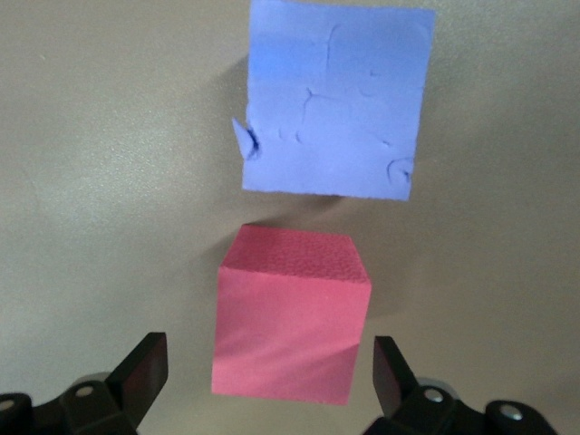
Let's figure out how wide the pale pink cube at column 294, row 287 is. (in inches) 2.3 in
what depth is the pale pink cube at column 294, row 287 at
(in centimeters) 13.5 cm
